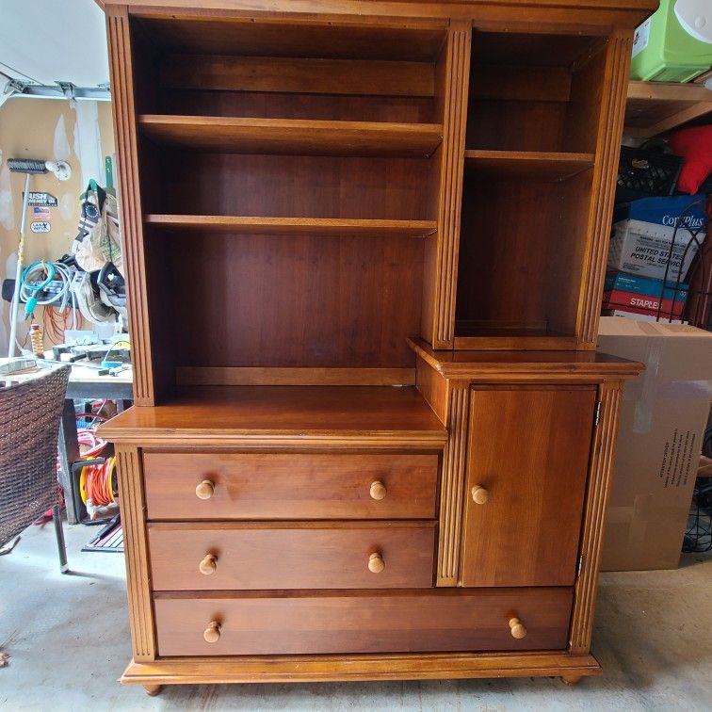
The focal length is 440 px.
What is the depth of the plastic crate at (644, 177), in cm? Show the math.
Opposite edges: (617, 171), (680, 171)
Actual span ≈ 26.5 cm
Span in the image = 680 - 617 = 63 px
Depth = focal length * actual span / span in the image = 440 * 26.5 / 63 = 185.1 cm
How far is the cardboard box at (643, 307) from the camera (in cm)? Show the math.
Opposite edges: (603, 299), (683, 311)
Actual span ≈ 36.4 cm
Span in the image = sqrt((683 - 603)^2 + (311 - 299)^2) = 81 px
Depth = focal length * actual span / span in the image = 440 * 36.4 / 81 = 197.7 cm
